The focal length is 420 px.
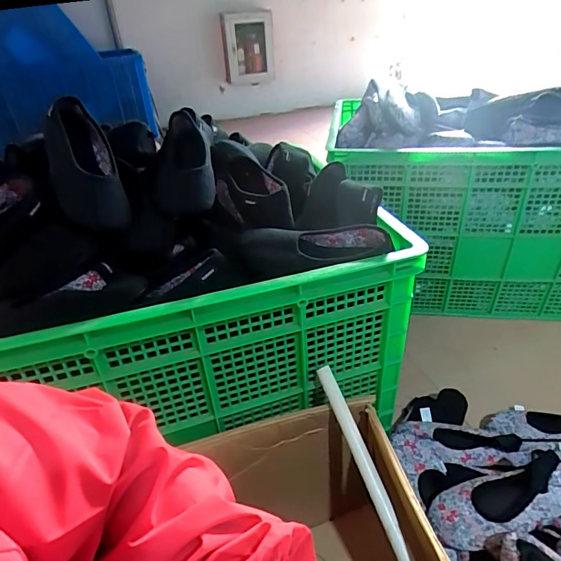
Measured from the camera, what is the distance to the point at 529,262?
3.862 feet

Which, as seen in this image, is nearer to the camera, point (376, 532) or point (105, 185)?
point (105, 185)

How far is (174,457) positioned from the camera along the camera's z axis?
0.330 metres

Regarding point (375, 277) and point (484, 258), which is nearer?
point (375, 277)

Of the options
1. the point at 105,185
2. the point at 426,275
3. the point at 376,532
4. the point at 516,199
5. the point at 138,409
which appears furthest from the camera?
the point at 426,275

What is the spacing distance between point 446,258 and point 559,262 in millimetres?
299

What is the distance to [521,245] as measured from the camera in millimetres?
1157

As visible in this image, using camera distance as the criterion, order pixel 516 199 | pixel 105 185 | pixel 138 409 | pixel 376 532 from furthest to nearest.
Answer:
pixel 516 199 > pixel 376 532 > pixel 105 185 > pixel 138 409

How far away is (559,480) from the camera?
2.261 feet

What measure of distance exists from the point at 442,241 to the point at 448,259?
0.198 ft

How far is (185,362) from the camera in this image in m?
0.633

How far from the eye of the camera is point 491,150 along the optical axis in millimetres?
1077

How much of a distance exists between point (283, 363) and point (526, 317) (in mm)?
927

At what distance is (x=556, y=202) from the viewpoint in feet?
3.562

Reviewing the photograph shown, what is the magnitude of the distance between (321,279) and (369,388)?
11.50 inches

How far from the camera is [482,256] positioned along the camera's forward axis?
118.6 cm

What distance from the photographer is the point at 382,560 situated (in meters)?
0.812

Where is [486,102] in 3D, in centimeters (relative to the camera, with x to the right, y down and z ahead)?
(59.4, -51.3, 122.3)

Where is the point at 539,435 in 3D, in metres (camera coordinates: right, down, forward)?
(0.562, 0.336, 0.923)

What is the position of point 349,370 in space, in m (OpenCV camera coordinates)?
(0.123, 0.161, 0.762)

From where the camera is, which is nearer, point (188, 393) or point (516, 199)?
point (188, 393)

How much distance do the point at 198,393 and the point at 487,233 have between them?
2.912 feet

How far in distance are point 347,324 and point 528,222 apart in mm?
728
